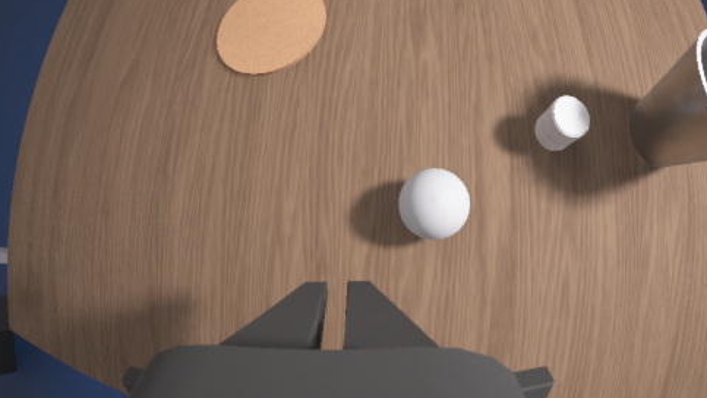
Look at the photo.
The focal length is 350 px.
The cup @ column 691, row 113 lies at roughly 12.3 centimeters from the camera.
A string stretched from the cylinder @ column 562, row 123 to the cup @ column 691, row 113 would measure 8.0 centimeters.
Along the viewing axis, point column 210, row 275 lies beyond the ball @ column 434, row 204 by 5.5 centimeters.
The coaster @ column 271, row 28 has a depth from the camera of 24.3 centimeters.
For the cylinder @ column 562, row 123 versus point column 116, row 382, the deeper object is point column 116, row 382.
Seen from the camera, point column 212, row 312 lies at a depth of 22.4 centimeters.
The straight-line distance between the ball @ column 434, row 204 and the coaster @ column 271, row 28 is 18.2 centimeters.
